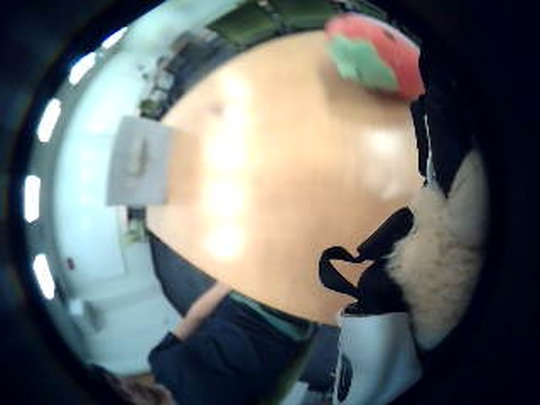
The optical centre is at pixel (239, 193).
Does the gap between the lens and the surface at column 296, row 174 exceed 0.2 m? Yes or no?
no

Please report the distance between the lens and the surface at column 297, row 289. (in m) A rough figure will do.
0.12

Please tell me whether the surface at column 159, row 125 or the surface at column 297, row 199 is farther from the camera.
surface at column 159, row 125

What distance is there between the surface at column 274, row 124 and the surface at column 296, row 174? (in m) A rough figure will do.
0.07

How far is the surface at column 274, row 124 from where the picture was taken? (in m) A rough figure will do.
0.15

Find the distance between the surface at column 245, row 90 and the camera. (in m) A rough figure will do.
0.18

How far is the surface at column 269, row 169 from me, looking through this camera? (in m) A rough figure will do.
0.15

Estimate the distance that separates the surface at column 297, row 199 and the surface at column 159, row 125. (in m) A rough figure will do.
0.37

